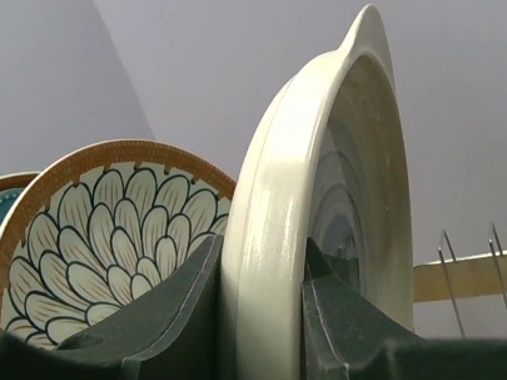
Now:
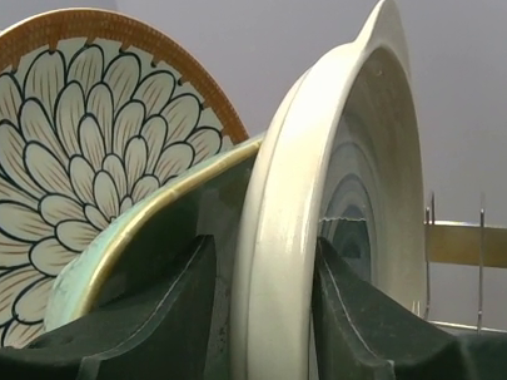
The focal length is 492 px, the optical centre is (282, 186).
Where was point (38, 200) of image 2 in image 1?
[84, 311]
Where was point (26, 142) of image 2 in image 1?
[67, 264]
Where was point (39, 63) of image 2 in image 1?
[67, 197]
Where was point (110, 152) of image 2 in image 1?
[142, 256]
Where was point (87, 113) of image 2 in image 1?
[116, 227]
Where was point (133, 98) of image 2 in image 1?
[154, 205]
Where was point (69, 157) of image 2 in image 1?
[106, 268]
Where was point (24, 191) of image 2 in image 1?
[71, 306]
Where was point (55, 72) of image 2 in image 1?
[82, 200]
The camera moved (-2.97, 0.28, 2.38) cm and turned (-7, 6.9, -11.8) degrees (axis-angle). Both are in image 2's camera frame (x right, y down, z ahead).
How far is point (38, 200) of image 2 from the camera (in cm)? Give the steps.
In image 1: (84, 311)
Lens distortion: small
With the camera's turn undone = (84, 311) rotated by (7, -6.9, 11.8) degrees = (0, 204)
Parallax in x = 0 - 38 = -38 px
Pixels from centre = 0 - 282 = -282 px
Depth = (focal length · move right - pixels from centre · move ahead) / parallax = (492 · (-2.97) - (-282) · 2.38) / (-38) = (-1461.24 - (-671.16)) / (-38) = -790.08 / (-38) = 20.8 cm
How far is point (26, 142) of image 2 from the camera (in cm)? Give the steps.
In image 1: (67, 264)
Lens distortion: small
With the camera's turn undone = (67, 264) rotated by (7, -6.9, 11.8) degrees = (-12, 152)
Parallax in x = -12 - 26 = -38 px
Pixels from centre = -12 - 282 = -294 px
Depth = (focal length · move right - pixels from centre · move ahead) / parallax = (492 · (-2.97) - (-294) · 2.38) / (-38) = (-1461.24 - (-699.72)) / (-38) = -761.52 / (-38) = 20.0 cm
